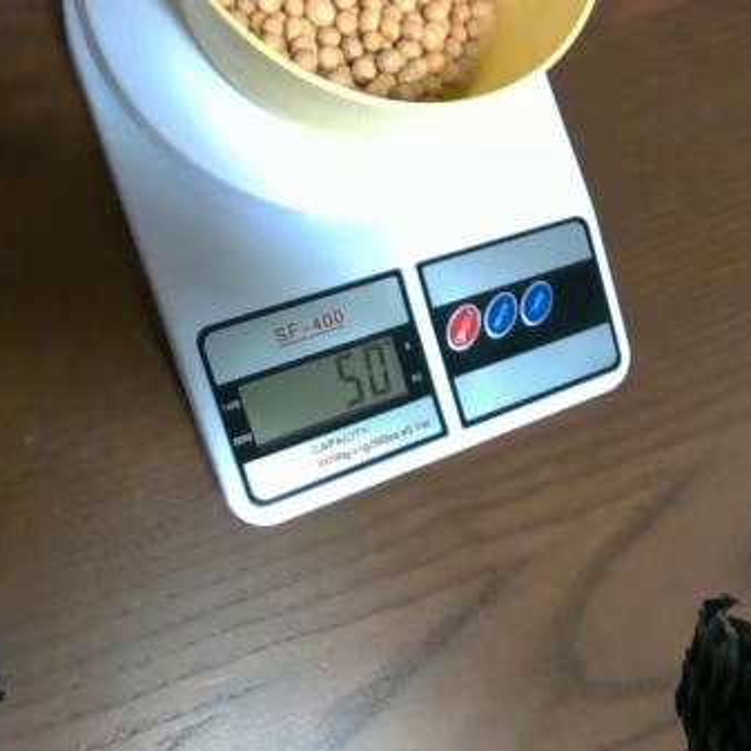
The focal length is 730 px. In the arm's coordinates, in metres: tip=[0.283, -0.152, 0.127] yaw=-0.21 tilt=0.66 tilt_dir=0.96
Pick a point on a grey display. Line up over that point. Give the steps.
Grey display: at (344, 382)
Spot straight below the gripper: (210, 572)
Error right in the picture ≈ 0.036 m
Error up in the picture ≈ 0.059 m
Picture right, in the arm's axes = (cos(yaw), sin(yaw)) = (cos(-0.21), sin(-0.21)) = (0.978, -0.208)
Picture up, in the arm's axes = (-sin(yaw), cos(yaw)) = (0.208, 0.978)
Move = error right × picture right + error up × picture up = 0.036 × (0.978, -0.208) + 0.059 × (0.208, 0.978) = (0.047, 0.050) m
Goal = tip + move = (0.283, -0.152) + (0.047, 0.050) = (0.330, -0.102) m
Distance to move = √(0.047² + 0.050²) = 0.069 m
Lined up before the move (within 0.02 m)? 0.069 ≥ 0.02, so no
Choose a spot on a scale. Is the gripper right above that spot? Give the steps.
Scale: at (377, 264)
Spot straight below the gripper: (210, 572)
Error right in the picture ≈ 0.044 m
Error up in the picture ≈ 0.095 m
Picture right, in the arm's axes = (cos(yaw), sin(yaw)) = (cos(-0.21), sin(-0.21)) = (0.978, -0.208)
Picture up, in the arm's axes = (-sin(yaw), cos(yaw)) = (0.208, 0.978)
Move = error right × picture right + error up × picture up = 0.044 × (0.978, -0.208) + 0.095 × (0.208, 0.978) = (0.063, 0.084) m
Goal = tip + move = (0.283, -0.152) + (0.063, 0.084) = (0.346, -0.068) m
Distance to move = √(0.063² + 0.084²) = 0.105 m
Lined up (within 0.02 m)? 0.105 ≥ 0.02, so no
